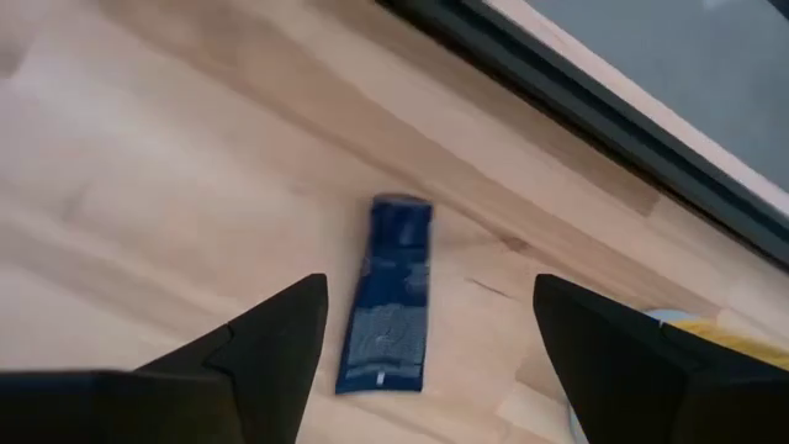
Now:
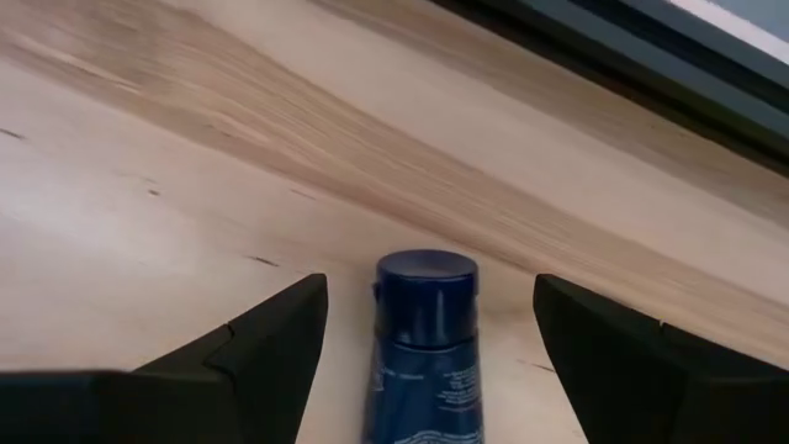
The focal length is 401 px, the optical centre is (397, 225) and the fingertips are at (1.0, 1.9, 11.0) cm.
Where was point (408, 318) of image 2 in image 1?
[390, 229]
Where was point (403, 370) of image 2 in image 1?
[384, 260]
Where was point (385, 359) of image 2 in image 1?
[373, 253]
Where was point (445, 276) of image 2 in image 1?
[413, 206]
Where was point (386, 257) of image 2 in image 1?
[376, 195]
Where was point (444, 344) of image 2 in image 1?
[410, 246]
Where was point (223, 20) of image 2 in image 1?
[288, 30]
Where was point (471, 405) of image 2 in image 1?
[423, 288]
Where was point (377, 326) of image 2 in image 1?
[370, 233]
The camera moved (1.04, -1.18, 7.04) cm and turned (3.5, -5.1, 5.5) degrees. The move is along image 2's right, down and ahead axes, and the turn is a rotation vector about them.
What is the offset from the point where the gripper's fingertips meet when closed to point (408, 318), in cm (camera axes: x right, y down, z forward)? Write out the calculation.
Same point in image 1: (390, 229)
Lens distortion: small
Corrected for the turn = (390, 229) rotated by (-3.5, 5.1, -5.5) degrees = (427, 252)
Parallax in y = 252 - 318 = -66 px
Pixels from centre = 252 - 225 = 27 px
Depth = (focal length · move down - pixels from centre · move ahead) / parallax = (401 · (-1.18) - 27 · 7.04) / (-66) = (-473.18 - 190.08) / (-66) = -663.26 / (-66) = 10.0 cm
Right of the camera = (x - centre x) · depth / focal length = (408 - 397) · 10.0 / 401 = 0.3 cm
Down from the camera = (y - centre y) · depth / focal length = (318 - 225) · 10.0 / 401 = 2.3 cm
From the fingertips = (right, down, depth) - fingertips = (0.3, 2.3, 10.0) - (1.0, 1.9, 11.0) = (-0.7, 0.4, -1.0) cm
Between the fingers? yes
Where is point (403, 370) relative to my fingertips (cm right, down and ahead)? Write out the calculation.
Same point in image 1: (384, 260)
Lens distortion: small
Corrected for the turn = (384, 260) rotated by (-3.5, 5.1, -5.5) degrees = (424, 284)
Parallax in y = 284 - 370 = -86 px
Pixels from centre = 284 - 225 = 59 px
Depth = (focal length · move down - pixels from centre · move ahead) / parallax = (401 · (-1.18) - 59 · 7.04) / (-86) = (-473.18 - 415.36) / (-86) = -888.54 / (-86) = 10.3 cm
Right of the camera = (x - centre x) · depth / focal length = (403 - 397) · 10.3 / 401 = 0.2 cm
Down from the camera = (y - centre y) · depth / focal length = (370 - 225) · 10.3 / 401 = 3.7 cm
From the fingertips = (right, down, depth) - fingertips = (0.2, 3.7, 10.3) - (1.0, 1.9, 11.0) = (-0.8, 1.8, -0.7) cm
Between the fingers? maybe
